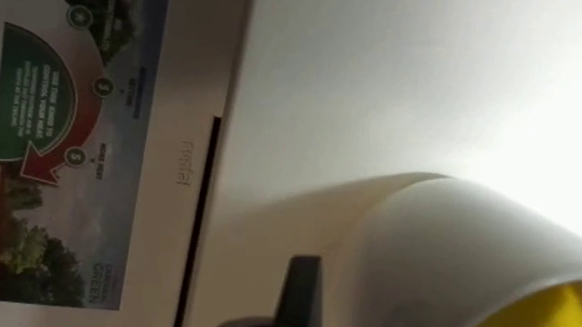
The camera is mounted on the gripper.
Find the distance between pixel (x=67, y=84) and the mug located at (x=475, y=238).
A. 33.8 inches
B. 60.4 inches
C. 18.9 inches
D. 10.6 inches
D
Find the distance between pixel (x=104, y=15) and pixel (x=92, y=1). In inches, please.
0.4 inches
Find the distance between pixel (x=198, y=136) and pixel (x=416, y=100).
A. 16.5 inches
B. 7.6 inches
B
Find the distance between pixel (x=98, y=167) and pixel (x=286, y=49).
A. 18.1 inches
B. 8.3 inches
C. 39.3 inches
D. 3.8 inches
B
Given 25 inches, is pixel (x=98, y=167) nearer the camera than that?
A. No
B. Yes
B
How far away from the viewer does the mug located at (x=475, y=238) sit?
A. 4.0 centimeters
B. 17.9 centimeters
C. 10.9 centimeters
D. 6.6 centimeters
B
